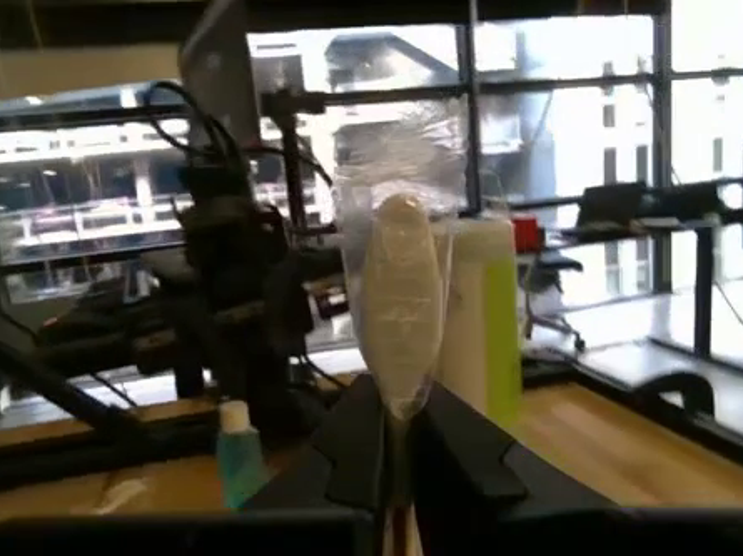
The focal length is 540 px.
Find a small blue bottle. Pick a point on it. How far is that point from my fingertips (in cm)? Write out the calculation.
Where the fingertips would meet: at (400, 392), depth ~ 10.9 cm
Small blue bottle: at (242, 468), depth ~ 45.3 cm
Ahead = object depth - fingertip depth = 45.3 - 10.9 = 34.4 cm
Right of the fingertips ~ -9.8 cm
Down from the fingertips ~ 12.3 cm
Straight-line distance = sqrt(ahead**2 + right**2 + down**2) = sqrt(34.4**2 + (-9.8)**2 + 12.3**2) = 37.8 cm
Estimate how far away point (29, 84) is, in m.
2.988
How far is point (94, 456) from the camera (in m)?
0.553
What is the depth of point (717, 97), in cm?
372.3
